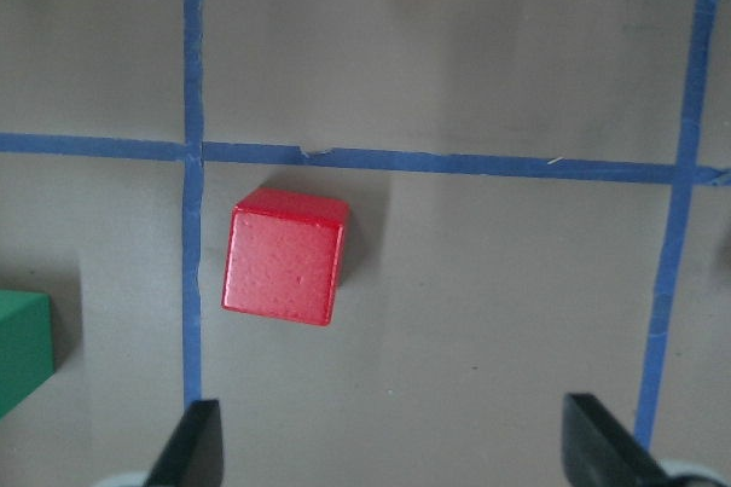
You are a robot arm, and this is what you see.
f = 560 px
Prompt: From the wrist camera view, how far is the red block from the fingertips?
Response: 0.094 m.

